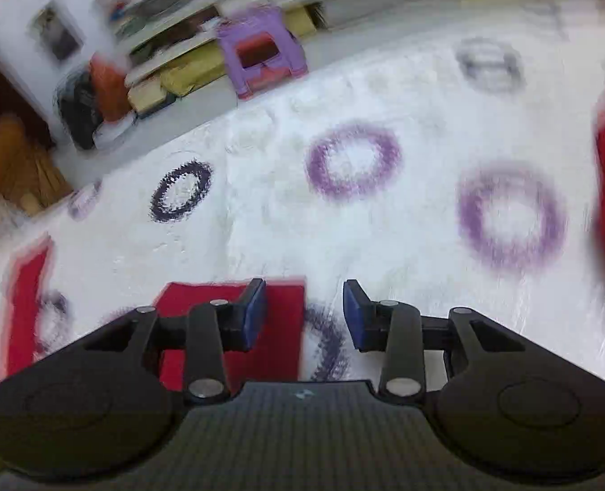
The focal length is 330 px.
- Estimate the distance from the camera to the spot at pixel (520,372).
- 5.7 centimetres
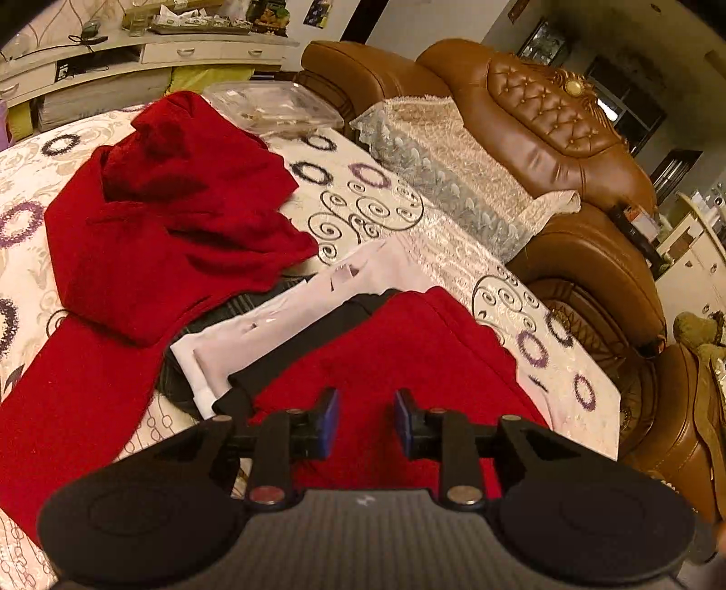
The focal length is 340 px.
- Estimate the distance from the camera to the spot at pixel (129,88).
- 102.3 centimetres
